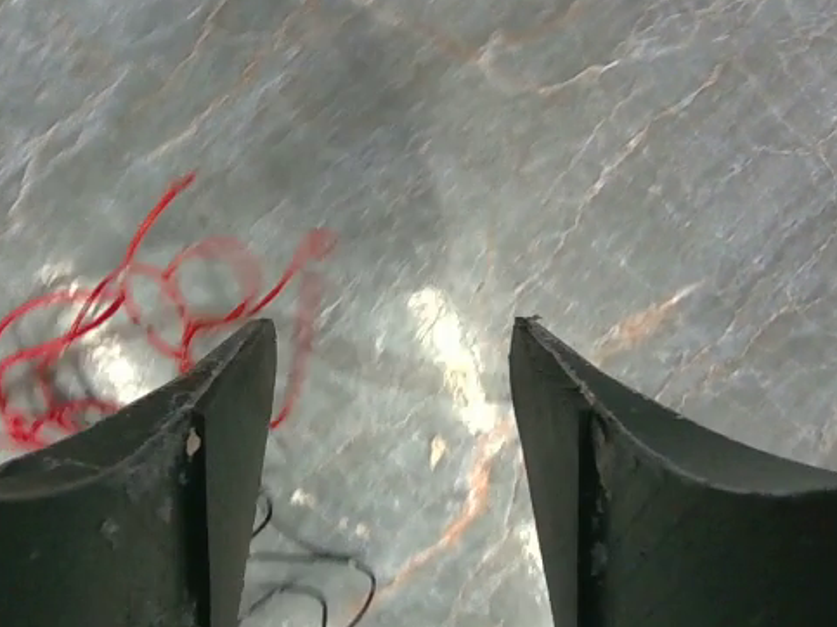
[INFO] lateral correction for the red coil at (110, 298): left
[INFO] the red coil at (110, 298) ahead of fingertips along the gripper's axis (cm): 4
